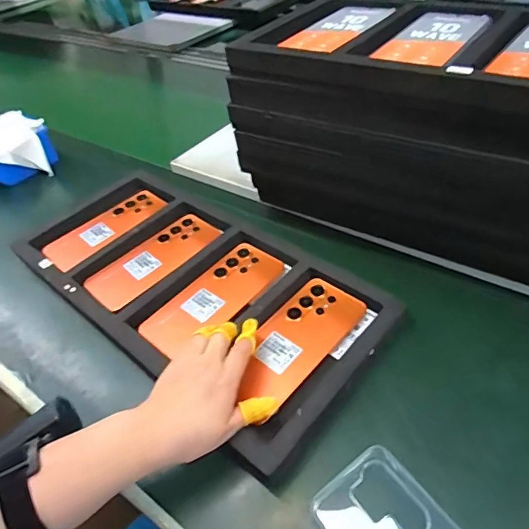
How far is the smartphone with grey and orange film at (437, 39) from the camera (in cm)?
45.3
